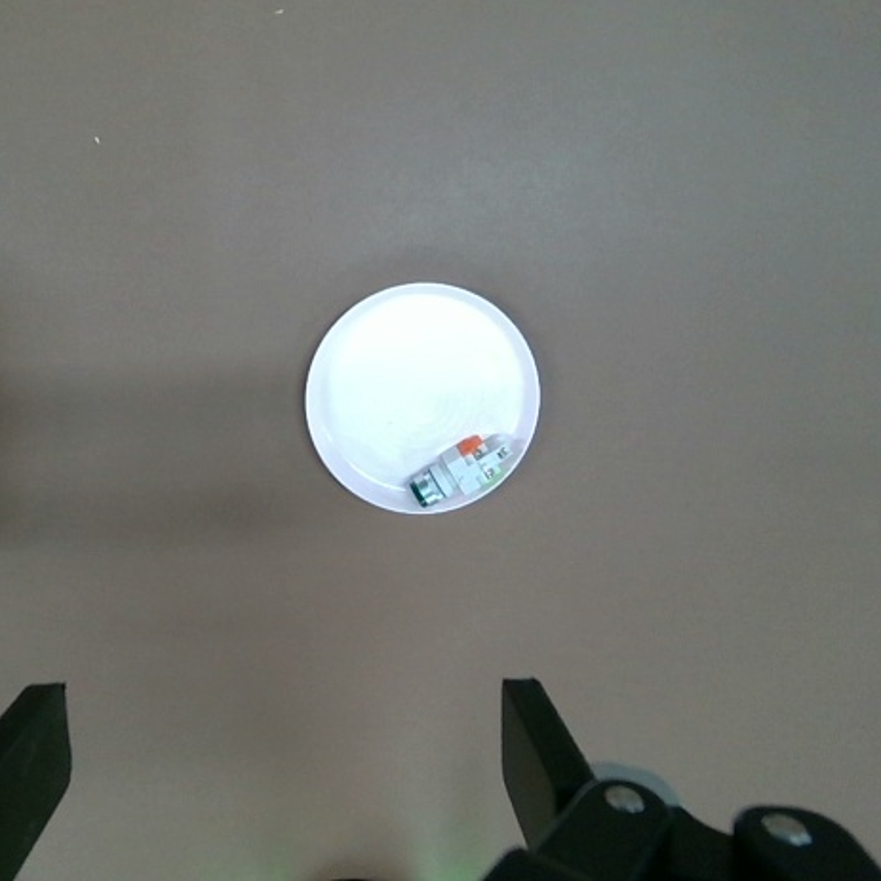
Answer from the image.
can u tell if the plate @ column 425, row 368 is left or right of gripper right
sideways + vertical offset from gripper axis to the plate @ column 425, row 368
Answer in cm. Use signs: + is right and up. [8.8, 5.7]
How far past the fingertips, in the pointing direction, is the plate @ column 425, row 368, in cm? 43.7
